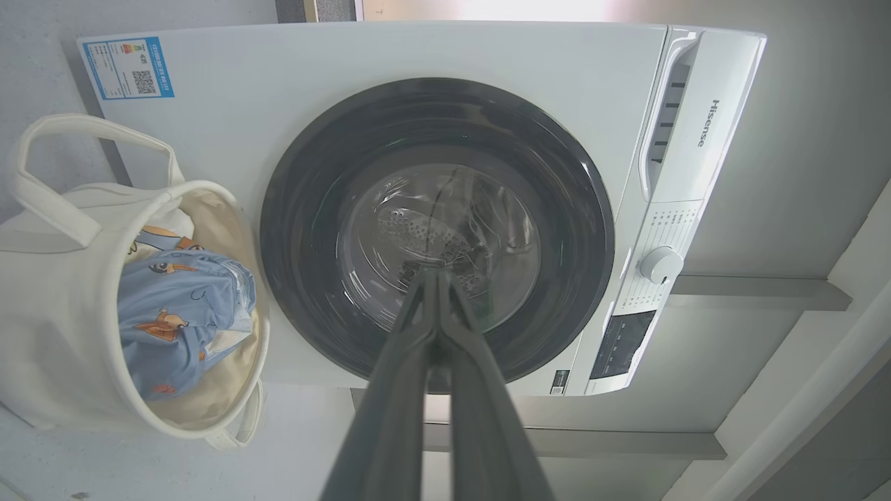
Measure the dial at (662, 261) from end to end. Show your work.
True size ≈ 5.6 cm
Edge pixels: (649, 280), (672, 248)
Size in the image = sqrt((672 - 649)^2 + (280 - 248)^2) = 39 px
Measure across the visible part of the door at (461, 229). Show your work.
True size ≈ 47.1 cm
Edge pixels: (260, 224), (613, 233)
Size in the image = sqrt((613 - 260)^2 + (233 - 224)^2) = 353 px
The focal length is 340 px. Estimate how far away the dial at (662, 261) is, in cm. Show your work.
Depth = focal length * true size / size in the image = 340 * 5.6 / 39 = 48.8 cm
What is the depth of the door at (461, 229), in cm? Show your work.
Depth = focal length * true size / size in the image = 340 * 47.1 / 353 = 45.4 cm
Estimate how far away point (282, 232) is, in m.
0.47
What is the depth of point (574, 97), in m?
0.39
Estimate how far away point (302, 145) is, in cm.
41.3
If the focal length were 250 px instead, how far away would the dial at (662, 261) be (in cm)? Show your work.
Depth = focal length * true size / size in the image = 250 * 5.6 / 39 = 35.9 cm
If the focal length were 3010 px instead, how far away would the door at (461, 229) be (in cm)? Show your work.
Depth = focal length * true size / size in the image = 3010 * 47.1 / 353 = 401.6 cm
